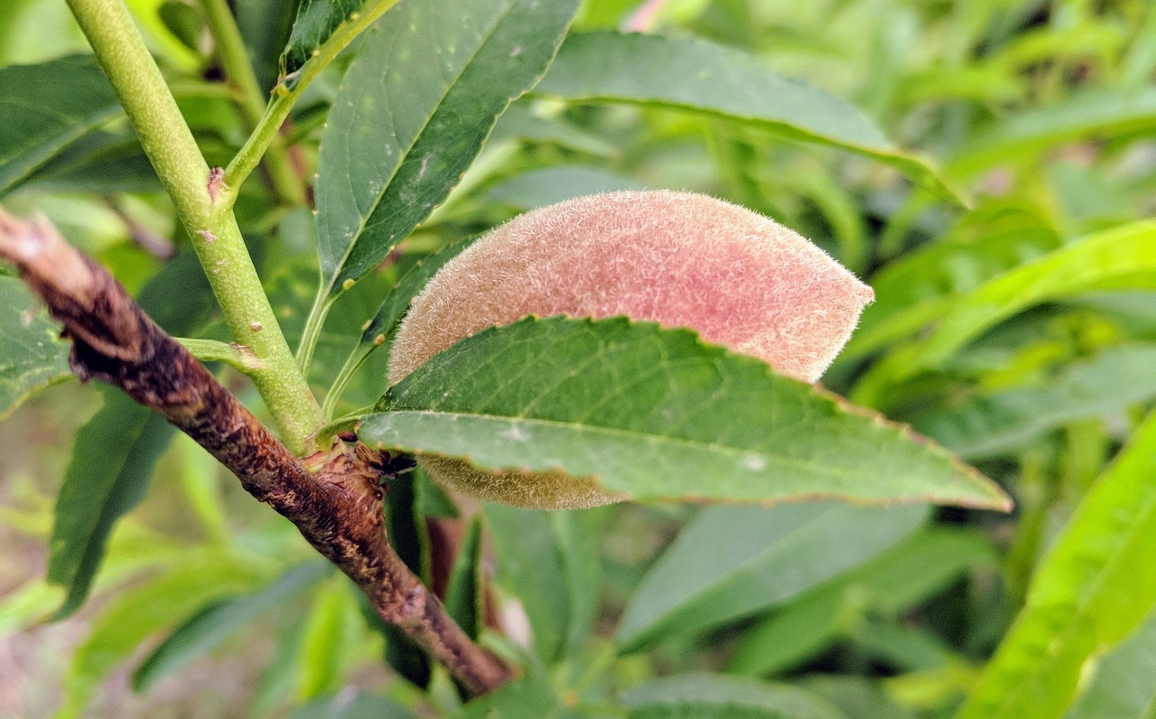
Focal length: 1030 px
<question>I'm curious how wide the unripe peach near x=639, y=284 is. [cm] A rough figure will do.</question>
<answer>3 cm</answer>
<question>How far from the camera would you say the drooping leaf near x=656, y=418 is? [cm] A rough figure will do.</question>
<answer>8 cm</answer>
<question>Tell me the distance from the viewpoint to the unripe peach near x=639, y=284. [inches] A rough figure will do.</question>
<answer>4 in</answer>
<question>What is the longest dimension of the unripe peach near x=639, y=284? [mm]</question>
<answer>44 mm</answer>
